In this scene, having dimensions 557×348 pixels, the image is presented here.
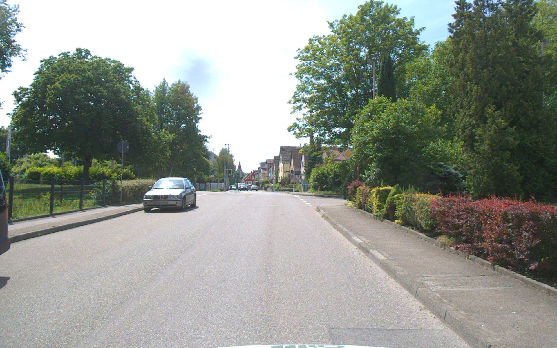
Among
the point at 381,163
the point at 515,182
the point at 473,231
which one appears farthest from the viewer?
the point at 515,182

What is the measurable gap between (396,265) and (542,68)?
2069cm

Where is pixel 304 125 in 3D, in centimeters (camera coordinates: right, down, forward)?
(202, -410, 4368)

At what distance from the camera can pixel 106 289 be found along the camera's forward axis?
20.7ft

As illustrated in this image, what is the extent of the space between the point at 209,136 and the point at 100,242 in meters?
56.0

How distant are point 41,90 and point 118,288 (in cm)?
3114

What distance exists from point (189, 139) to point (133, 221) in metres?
51.9

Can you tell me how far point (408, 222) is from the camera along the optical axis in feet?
41.1

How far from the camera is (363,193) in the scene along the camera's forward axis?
18339 mm

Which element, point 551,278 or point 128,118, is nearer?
point 551,278

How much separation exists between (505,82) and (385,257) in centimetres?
1829

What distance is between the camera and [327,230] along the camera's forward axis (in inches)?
519

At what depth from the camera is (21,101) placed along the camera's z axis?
3165 cm

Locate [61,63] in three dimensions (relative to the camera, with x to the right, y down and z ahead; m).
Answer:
(-15.14, -7.03, 32.07)

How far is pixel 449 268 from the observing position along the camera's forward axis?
23.4 ft

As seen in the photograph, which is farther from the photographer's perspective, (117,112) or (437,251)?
(117,112)

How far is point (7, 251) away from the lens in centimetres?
677

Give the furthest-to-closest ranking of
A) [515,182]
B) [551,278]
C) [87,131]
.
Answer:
[87,131] > [515,182] > [551,278]

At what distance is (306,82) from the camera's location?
45898mm

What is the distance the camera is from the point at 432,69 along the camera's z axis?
35.3m

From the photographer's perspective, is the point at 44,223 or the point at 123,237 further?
the point at 44,223

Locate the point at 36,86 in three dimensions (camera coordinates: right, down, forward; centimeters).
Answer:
(-1685, -553, 3205)

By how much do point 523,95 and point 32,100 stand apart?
101 feet
